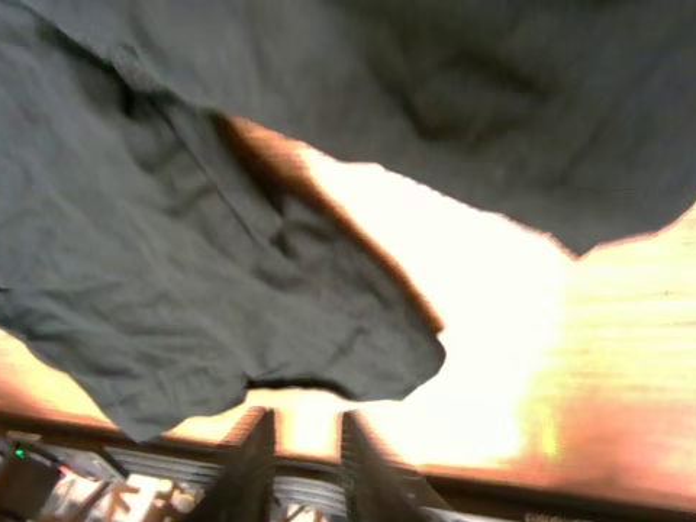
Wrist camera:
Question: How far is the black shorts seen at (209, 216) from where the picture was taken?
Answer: 8.5 inches

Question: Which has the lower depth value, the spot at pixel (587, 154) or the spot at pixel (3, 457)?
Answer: the spot at pixel (587, 154)

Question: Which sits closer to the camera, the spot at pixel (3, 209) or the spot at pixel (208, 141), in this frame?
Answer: the spot at pixel (208, 141)

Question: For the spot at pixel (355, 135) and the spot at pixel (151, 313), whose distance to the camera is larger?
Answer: the spot at pixel (151, 313)

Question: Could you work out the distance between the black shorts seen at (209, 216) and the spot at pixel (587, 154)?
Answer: 6.1 inches

